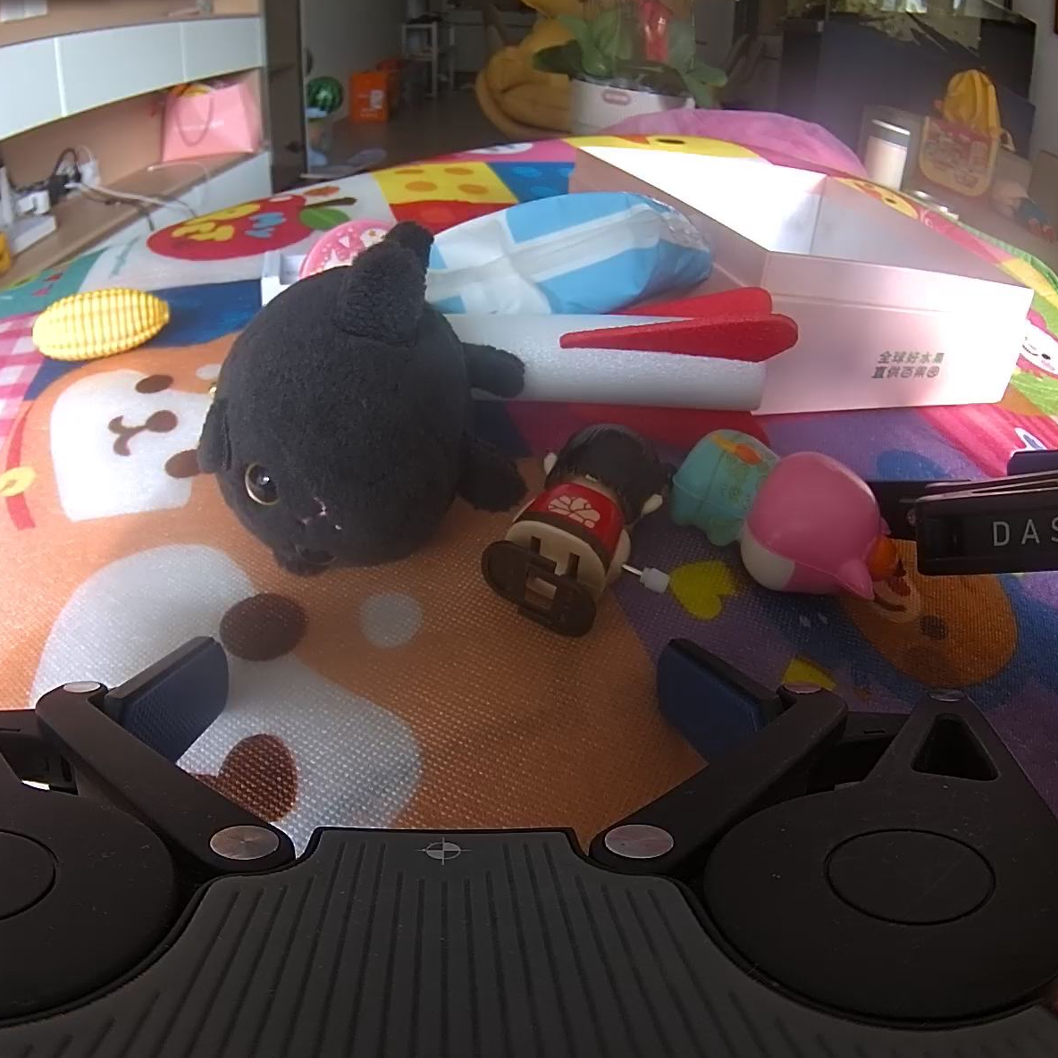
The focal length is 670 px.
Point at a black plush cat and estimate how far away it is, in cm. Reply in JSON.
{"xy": [341, 424], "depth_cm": 15.1}
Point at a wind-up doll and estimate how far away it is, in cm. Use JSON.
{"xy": [574, 523], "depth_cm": 15.6}
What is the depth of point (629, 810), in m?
0.125
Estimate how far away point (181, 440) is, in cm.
22.9
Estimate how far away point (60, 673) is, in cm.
14.9
